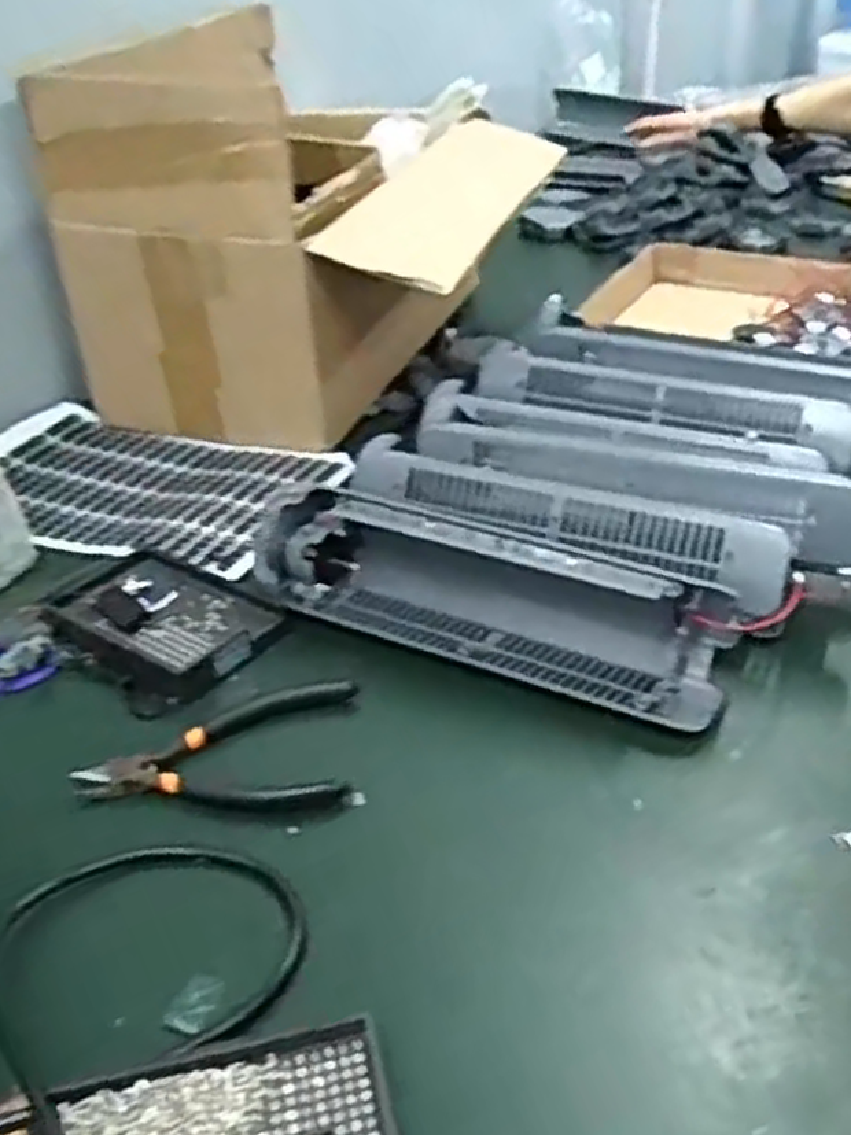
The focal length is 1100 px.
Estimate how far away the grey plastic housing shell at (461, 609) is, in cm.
68.7
